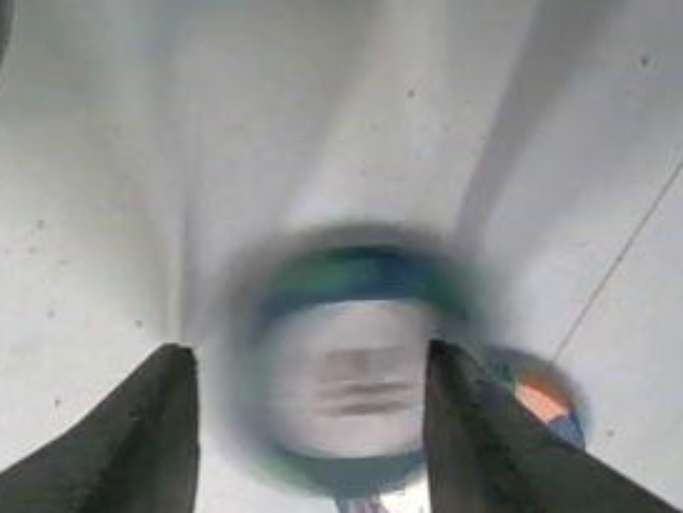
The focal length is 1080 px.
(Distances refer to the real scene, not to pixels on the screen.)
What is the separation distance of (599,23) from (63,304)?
0.08 meters

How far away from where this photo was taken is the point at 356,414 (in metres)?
0.16

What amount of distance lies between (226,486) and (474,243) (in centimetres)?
5.7

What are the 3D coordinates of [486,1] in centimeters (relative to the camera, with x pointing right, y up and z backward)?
(1.7, 3.0, -12.8)

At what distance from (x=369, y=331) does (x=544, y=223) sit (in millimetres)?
29

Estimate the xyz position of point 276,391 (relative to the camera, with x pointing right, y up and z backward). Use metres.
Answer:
(-0.010, -0.020, -0.159)

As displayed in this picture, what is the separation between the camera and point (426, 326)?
0.504 ft

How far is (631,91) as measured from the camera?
5.40 inches

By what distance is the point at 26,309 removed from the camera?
148mm

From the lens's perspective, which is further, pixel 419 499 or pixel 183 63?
pixel 419 499

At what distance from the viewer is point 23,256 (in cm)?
14.3

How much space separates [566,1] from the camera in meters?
0.13

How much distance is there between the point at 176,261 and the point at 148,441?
0.142 ft

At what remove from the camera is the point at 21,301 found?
14.7 centimetres

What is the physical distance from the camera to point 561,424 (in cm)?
16.6

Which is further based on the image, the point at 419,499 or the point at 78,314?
the point at 419,499

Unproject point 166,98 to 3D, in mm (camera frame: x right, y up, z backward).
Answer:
(-22, 19, -132)

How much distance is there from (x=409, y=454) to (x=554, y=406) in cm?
2.3

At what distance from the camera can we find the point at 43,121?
0.432ft

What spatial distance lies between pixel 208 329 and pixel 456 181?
0.04 metres
